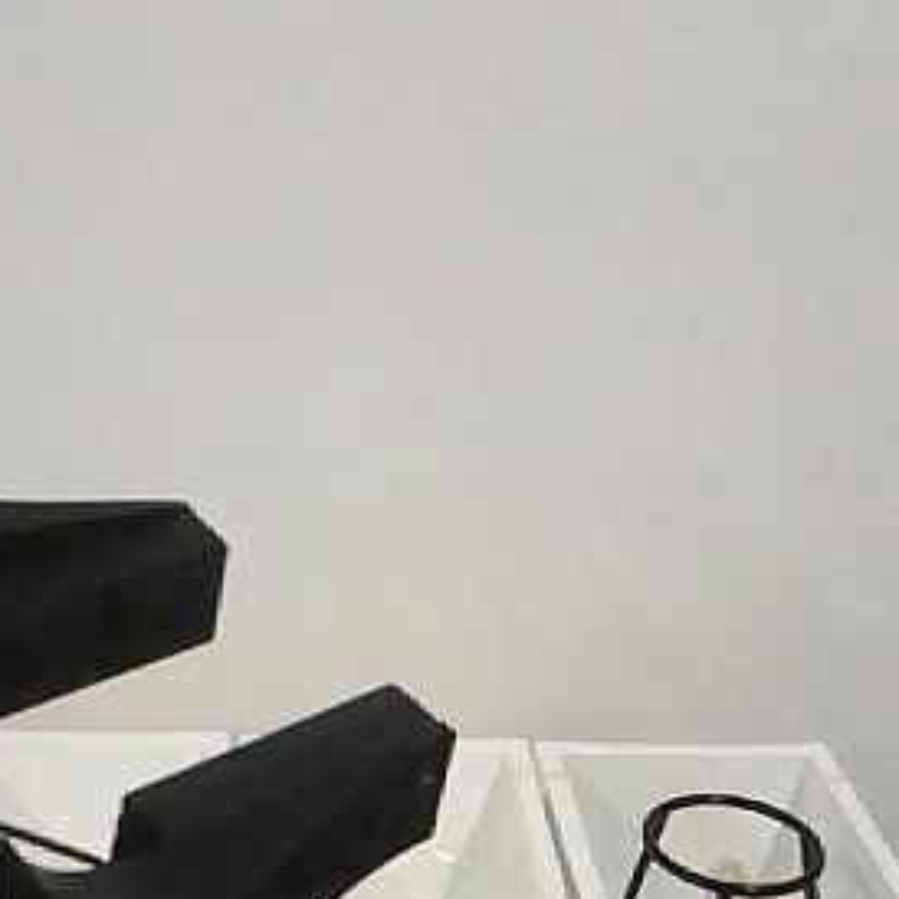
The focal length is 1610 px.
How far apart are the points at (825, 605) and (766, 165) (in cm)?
24.2
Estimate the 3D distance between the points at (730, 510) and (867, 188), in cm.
17.4
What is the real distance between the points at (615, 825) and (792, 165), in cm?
34.7
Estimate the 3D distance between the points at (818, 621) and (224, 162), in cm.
40.8
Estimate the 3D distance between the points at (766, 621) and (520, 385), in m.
0.20
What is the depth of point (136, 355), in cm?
84.1
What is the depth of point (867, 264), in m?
0.82
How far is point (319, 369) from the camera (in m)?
0.84
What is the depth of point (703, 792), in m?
0.85
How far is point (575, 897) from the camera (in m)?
0.74
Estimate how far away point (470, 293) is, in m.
0.82
